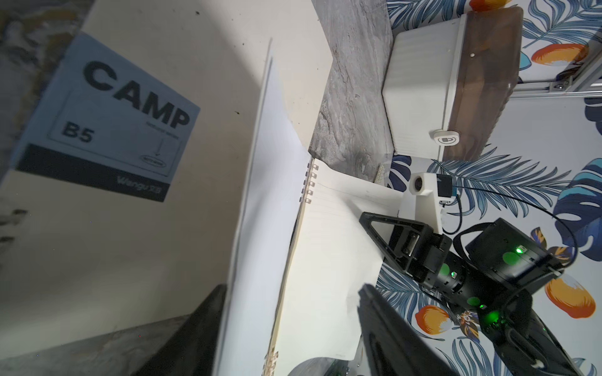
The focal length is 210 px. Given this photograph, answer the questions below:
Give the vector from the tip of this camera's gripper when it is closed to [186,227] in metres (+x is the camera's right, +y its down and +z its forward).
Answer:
(-0.071, -0.021, 0.040)

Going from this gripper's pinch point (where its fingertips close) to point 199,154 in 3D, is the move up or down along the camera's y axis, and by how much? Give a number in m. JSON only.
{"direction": "up", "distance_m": 0.064}

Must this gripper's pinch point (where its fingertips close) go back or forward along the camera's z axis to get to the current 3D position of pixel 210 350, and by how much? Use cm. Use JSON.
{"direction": "back", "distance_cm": 1.8}

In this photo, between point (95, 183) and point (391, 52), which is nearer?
point (95, 183)

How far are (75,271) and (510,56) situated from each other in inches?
23.89

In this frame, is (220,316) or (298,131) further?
(298,131)

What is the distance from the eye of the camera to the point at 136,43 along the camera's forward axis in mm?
100

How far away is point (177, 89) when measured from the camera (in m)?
0.118

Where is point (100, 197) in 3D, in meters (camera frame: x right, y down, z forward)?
(-0.091, 0.009, 0.098)

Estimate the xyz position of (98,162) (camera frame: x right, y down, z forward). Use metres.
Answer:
(-0.090, -0.007, 0.095)

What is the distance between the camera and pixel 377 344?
8.6 centimetres

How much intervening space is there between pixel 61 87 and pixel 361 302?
0.509ft

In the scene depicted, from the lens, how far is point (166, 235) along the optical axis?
0.125 meters

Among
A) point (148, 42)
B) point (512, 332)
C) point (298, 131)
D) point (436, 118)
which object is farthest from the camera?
point (436, 118)

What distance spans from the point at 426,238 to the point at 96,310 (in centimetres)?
32.1

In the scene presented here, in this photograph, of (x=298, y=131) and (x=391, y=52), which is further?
(x=391, y=52)

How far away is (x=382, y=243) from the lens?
0.956 ft

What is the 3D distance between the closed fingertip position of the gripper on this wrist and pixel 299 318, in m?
0.213

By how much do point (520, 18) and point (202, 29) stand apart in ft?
1.863

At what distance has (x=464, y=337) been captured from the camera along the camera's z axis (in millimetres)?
581

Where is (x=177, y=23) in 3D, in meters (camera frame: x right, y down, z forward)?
(-0.064, -0.078, 0.113)

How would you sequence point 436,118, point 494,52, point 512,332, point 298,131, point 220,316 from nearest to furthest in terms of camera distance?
point 220,316 → point 298,131 → point 512,332 → point 494,52 → point 436,118

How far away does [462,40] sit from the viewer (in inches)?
16.25

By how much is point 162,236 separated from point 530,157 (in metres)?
0.861

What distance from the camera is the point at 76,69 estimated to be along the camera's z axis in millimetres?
86

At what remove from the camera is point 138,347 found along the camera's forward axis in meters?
0.122
